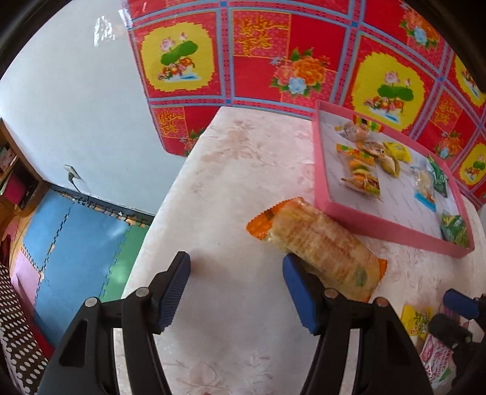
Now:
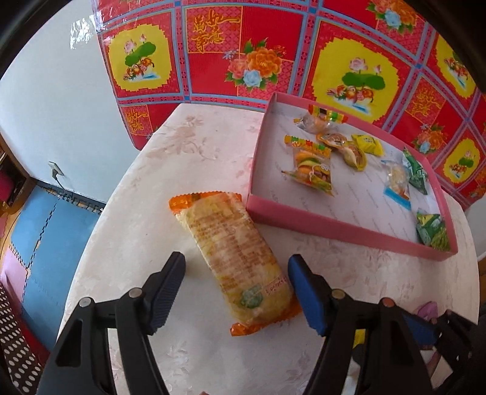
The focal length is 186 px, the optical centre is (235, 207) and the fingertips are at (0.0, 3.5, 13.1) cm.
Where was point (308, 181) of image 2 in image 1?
[362, 188]
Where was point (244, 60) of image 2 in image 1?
[291, 67]
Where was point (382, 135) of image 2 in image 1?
[410, 142]
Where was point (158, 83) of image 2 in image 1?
[198, 84]
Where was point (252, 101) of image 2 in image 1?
[295, 108]
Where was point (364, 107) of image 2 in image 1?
[395, 116]
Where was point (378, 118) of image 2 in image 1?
[406, 127]
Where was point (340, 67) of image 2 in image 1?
[376, 79]
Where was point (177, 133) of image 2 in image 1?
[230, 137]
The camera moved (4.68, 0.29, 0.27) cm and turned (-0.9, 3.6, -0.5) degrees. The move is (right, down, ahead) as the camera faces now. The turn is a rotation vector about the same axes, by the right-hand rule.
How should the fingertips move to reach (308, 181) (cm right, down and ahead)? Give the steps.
Same point in image 1: (362, 188)
Lens distortion: too large to triangulate
Depth ≈ 13.9 cm
Right of the camera ≈ 5.8 cm
Down from the camera ≈ -2.0 cm
Offset = (right, down, depth) - fingertips = (5.8, -2.0, 13.9) - (0.0, 3.5, 13.1) = (5.8, -5.5, 0.8) cm
Would the fingertips close on that exact spot? no
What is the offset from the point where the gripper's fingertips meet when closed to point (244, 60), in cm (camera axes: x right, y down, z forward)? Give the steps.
Same point in image 1: (291, 67)
Lens distortion: too large to triangulate
Depth ≈ 16.9 cm
Right of the camera ≈ 1.1 cm
Down from the camera ≈ -17.4 cm
Offset = (right, down, depth) - fingertips = (1.1, -17.4, 16.9) - (0.0, 3.5, 13.1) = (1.1, -20.9, 3.8) cm
Would the fingertips close on that exact spot? no
